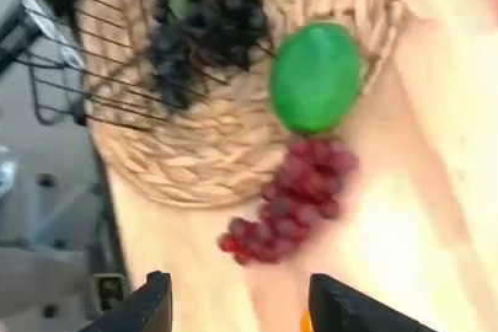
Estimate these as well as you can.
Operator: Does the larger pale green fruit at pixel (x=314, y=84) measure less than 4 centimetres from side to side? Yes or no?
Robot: No
